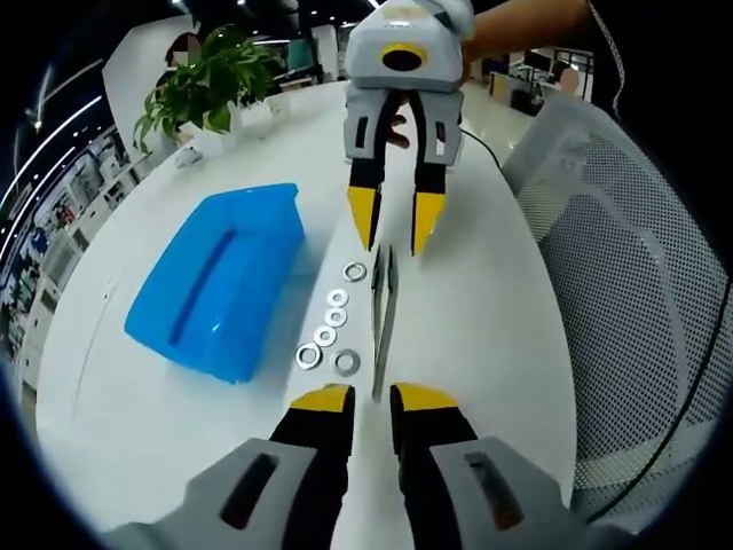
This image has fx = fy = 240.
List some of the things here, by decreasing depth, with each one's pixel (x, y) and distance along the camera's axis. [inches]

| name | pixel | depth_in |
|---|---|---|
| metal washer | [354, 272] | 7.7 |
| blue plastic tray | [206, 305] | 7.2 |
| metal washer | [337, 298] | 7.1 |
| metal washer | [333, 317] | 6.8 |
| metal tweezers | [383, 327] | 6.4 |
| metal washer | [324, 336] | 6.4 |

